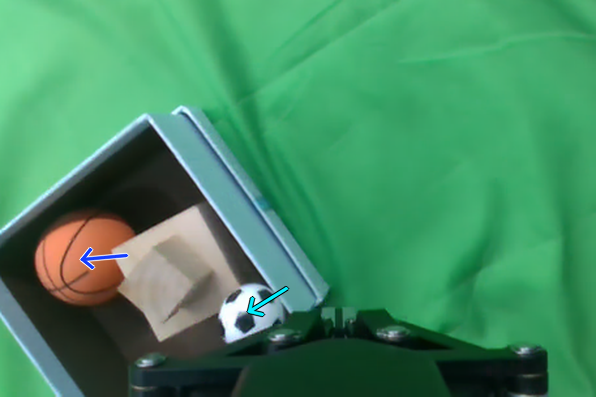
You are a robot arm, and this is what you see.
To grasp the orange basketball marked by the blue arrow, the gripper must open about 0.05 m.
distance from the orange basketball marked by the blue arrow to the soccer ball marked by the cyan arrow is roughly 0.11 m
